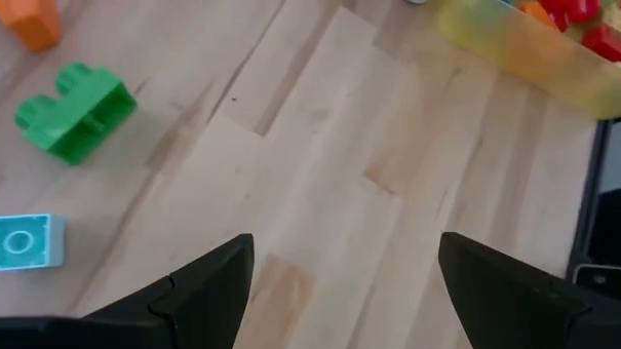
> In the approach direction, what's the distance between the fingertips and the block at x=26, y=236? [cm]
About 7.8 cm.
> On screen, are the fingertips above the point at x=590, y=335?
Yes.
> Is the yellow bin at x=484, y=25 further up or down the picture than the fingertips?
In the picture, the yellow bin at x=484, y=25 appears further up.
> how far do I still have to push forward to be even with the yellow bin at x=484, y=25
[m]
Estimated 0.250 m.
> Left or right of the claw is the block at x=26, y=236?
Hmm, left.
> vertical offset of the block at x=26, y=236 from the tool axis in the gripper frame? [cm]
Go 3.9 cm down.
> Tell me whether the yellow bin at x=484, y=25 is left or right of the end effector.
Right for the yellow bin at x=484, y=25.
